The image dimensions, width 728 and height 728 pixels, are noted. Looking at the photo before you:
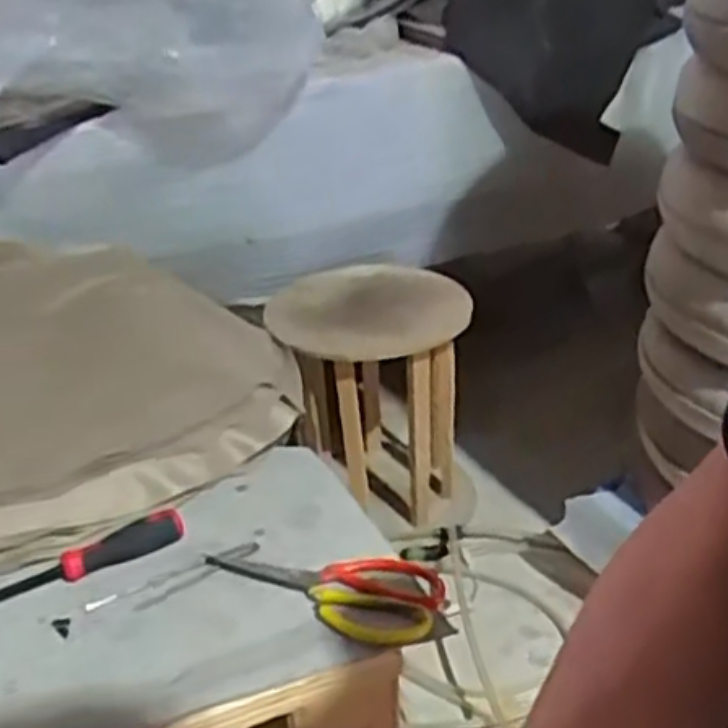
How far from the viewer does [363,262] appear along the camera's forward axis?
161.9cm

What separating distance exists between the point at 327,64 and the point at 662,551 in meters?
1.171

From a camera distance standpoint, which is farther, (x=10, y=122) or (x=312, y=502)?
(x=10, y=122)

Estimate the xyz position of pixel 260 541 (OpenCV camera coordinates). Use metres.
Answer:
(-0.089, 0.154, 0.838)

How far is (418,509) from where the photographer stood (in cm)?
154.7

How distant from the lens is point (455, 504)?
1.561 meters

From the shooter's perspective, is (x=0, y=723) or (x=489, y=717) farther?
(x=489, y=717)

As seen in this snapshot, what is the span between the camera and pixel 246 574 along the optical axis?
79.9cm

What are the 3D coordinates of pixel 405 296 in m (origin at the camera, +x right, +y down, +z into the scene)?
(0.063, -0.101, 1.471)

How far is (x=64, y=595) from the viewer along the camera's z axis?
30.99 inches

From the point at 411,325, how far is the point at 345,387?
5.22 inches

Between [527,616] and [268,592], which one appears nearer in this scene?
[268,592]

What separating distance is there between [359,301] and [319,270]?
156mm

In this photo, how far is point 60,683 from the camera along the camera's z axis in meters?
0.700

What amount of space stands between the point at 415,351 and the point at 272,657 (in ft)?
2.389

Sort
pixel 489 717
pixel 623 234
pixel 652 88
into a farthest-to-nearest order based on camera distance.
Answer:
pixel 623 234 > pixel 652 88 > pixel 489 717

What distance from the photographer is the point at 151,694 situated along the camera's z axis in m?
0.676

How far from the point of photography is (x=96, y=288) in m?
1.207

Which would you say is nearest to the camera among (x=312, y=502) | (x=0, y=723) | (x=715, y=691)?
(x=715, y=691)

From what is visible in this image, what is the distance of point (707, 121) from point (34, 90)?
0.870 metres

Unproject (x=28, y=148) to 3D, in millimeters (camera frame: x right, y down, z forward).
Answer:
(-447, -286, 1316)

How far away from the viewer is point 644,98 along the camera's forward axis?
168.0 centimetres

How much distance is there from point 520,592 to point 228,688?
84.0 cm
